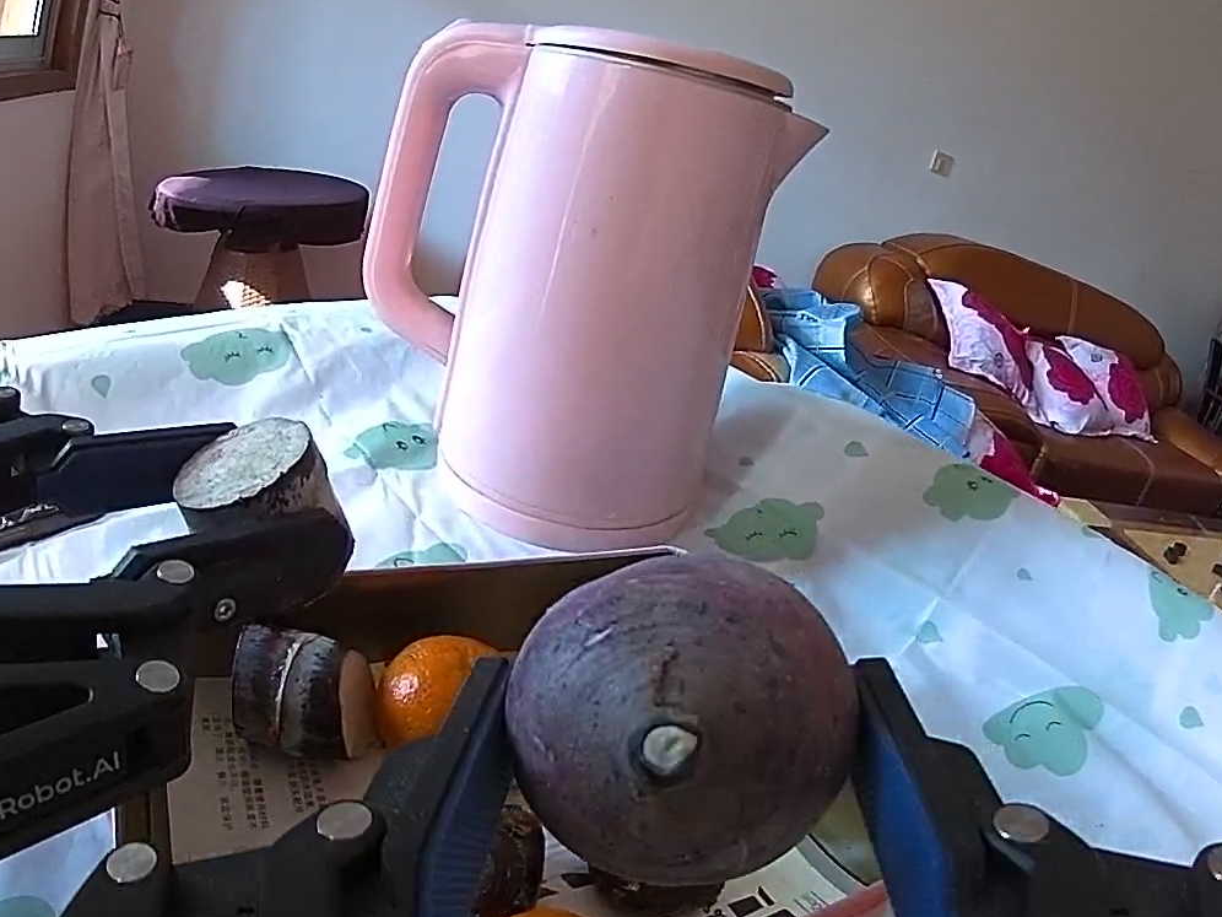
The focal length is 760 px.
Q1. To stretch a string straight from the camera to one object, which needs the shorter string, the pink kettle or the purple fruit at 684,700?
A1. the purple fruit

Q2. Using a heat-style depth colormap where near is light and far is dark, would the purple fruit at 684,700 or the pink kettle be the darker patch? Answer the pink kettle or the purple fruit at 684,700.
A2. the pink kettle

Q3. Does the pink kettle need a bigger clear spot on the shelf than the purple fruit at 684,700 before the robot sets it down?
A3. yes

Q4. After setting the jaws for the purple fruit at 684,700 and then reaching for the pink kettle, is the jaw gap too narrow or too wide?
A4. too narrow

